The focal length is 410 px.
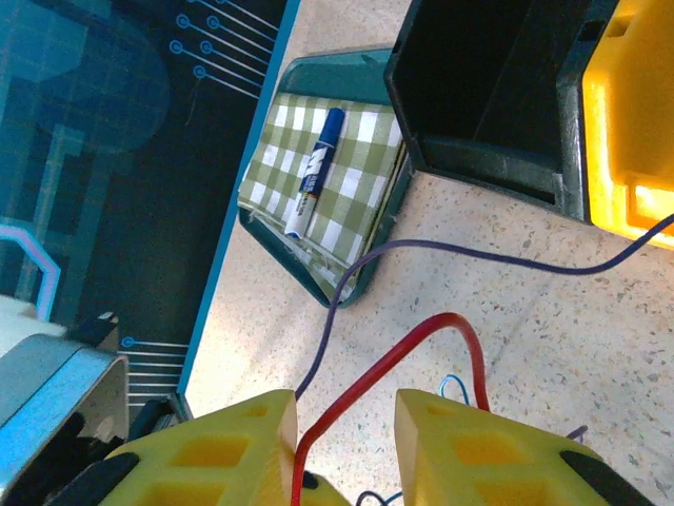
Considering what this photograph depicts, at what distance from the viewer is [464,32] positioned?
234 millimetres

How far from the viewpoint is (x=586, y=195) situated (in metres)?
0.16

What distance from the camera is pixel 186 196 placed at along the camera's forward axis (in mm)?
636

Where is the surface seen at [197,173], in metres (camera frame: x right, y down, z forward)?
(-0.218, -0.130, 0.636)

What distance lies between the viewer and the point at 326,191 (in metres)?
0.39

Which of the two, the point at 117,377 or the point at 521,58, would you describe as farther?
the point at 521,58

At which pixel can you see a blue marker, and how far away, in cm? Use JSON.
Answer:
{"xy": [317, 170], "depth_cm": 39.1}

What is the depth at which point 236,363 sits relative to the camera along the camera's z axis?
0.50m

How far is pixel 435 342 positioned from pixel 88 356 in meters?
0.21

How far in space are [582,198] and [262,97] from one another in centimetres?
57.9

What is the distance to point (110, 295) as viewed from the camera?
2.006ft

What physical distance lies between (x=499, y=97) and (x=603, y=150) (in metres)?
0.13

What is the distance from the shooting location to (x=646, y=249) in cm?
18.0

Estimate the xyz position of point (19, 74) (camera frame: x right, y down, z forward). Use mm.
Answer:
(-390, -224, 499)

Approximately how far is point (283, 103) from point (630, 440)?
46.8 cm

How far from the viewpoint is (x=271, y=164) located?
20.21 inches

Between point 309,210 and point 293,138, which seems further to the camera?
point 293,138

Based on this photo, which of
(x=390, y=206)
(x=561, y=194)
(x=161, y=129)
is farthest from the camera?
(x=161, y=129)
